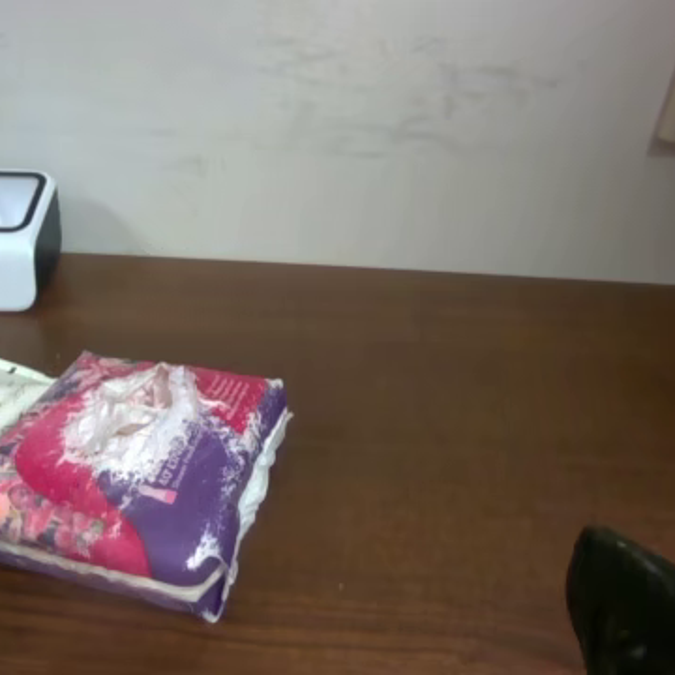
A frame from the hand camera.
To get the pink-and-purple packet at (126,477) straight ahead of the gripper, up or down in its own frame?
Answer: down
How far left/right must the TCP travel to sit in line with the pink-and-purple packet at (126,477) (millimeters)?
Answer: left: 55 millimeters
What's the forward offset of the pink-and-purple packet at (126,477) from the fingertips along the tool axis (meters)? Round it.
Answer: ~0.14 meters
